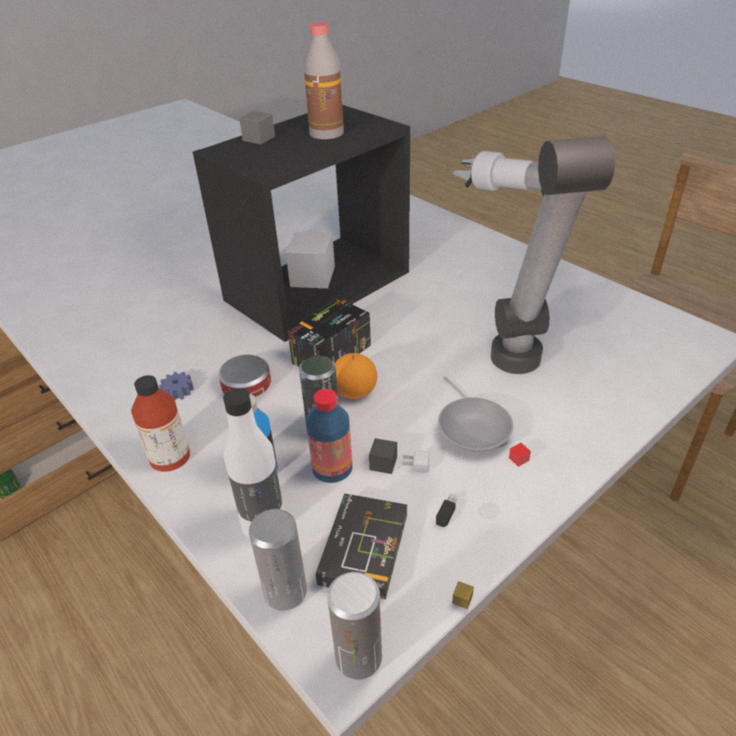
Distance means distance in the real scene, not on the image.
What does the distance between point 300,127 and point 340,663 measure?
904mm

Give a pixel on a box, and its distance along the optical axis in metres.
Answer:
(310, 260), 1.275 metres

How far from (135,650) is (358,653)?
1.224 m

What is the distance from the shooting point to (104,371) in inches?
45.55

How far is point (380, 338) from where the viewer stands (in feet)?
3.946

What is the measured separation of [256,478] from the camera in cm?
79.3

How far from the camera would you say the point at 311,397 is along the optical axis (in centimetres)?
94.3

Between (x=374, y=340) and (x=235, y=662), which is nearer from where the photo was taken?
(x=374, y=340)

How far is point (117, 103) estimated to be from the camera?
287.4 cm

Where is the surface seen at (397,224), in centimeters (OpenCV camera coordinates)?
(6.0, -28.6, 131.0)

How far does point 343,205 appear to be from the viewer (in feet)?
4.626

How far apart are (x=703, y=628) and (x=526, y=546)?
1.127m

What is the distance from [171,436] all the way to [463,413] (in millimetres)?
442

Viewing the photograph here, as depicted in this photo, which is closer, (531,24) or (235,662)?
(235,662)

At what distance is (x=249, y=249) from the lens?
1136 millimetres

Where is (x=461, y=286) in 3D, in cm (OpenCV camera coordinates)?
(19.0, -16.5, 132.8)

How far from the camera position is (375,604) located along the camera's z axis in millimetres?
650

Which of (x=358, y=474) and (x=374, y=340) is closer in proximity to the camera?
(x=358, y=474)
